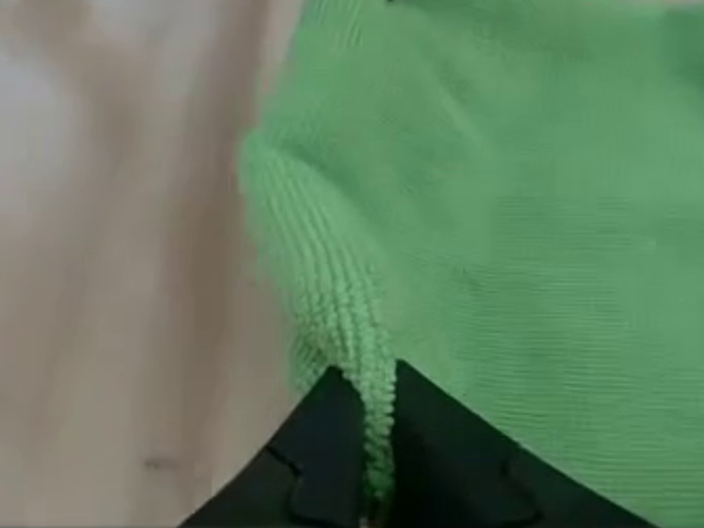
Work out how far the spot at pixel (604,399) is from the camera's viewpoint.
A) 157 millimeters
B) 239 millimeters
-> A
Work out how far the spot at pixel (70,32) is from the camera's viewpoint.
A) 313 millimeters
B) 180 millimeters
C) 544 millimeters
-> A
Work out how far the spot at pixel (506,187) is from the camera's viewpoint.
A) 391 millimeters
B) 51 millimeters
C) 101 millimeters
D) 198 millimeters
-> D
